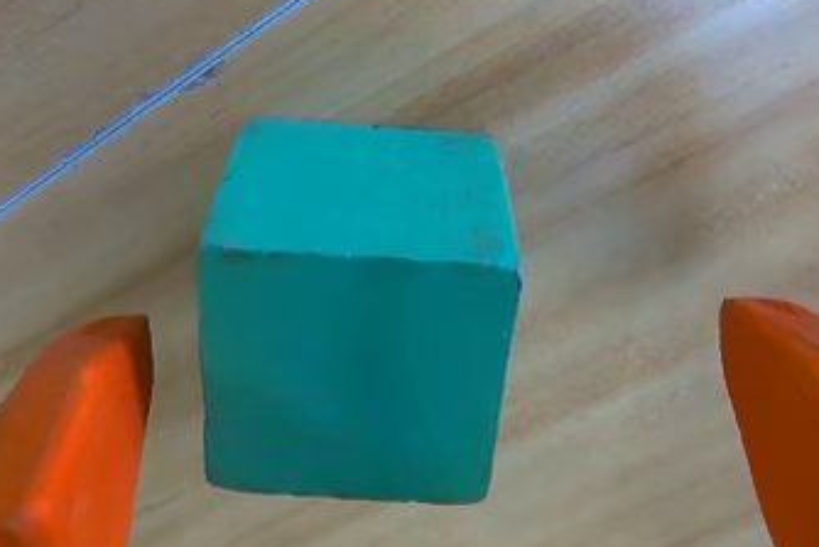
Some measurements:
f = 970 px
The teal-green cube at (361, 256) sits 12cm from the camera.
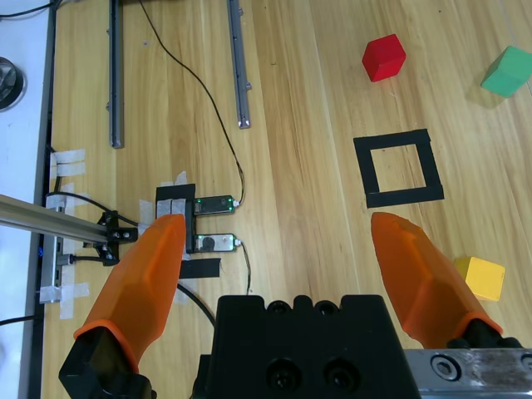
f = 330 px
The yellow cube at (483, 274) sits 37cm from the camera.
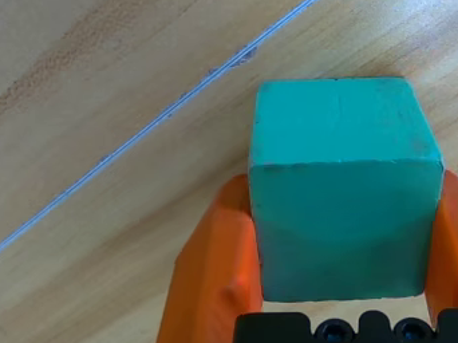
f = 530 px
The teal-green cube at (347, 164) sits 11cm from the camera.
